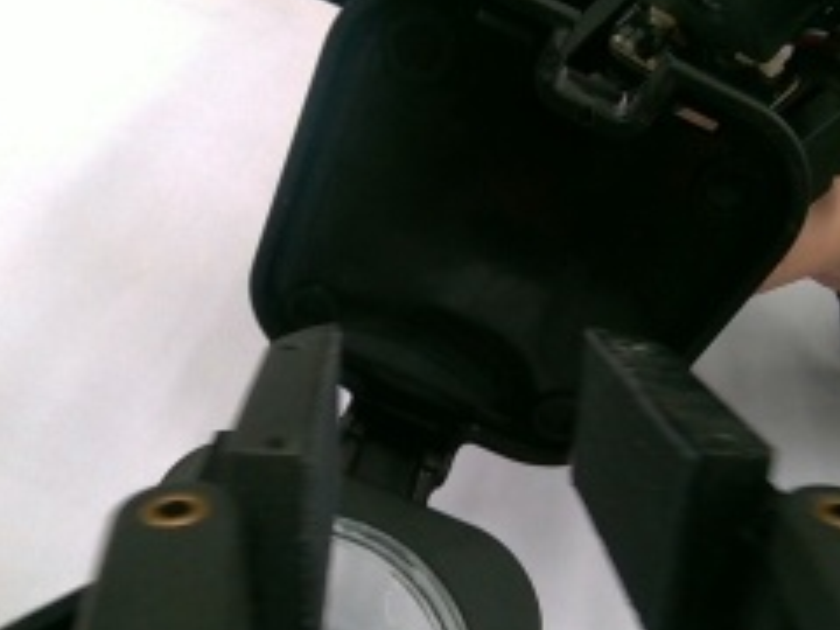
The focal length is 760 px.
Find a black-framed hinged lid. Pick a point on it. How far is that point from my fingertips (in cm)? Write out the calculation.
Where the fingertips would meet: at (452, 391), depth: about 11.2 cm
Black-framed hinged lid: at (484, 229), depth: about 11.9 cm
Forward = object depth - fingertip depth = 11.9 - 11.2 = 0.7 cm
Right of the fingertips: about 0.6 cm
Down from the fingertips: about -2.5 cm
Distance = sqrt(forward^2 + right^2 + down^2) = sqrt(0.7^2 + 0.6^2 + (-2.5)^2) = 2.7 cm
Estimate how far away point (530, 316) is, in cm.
12.6
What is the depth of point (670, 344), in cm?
11.4
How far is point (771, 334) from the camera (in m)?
0.330
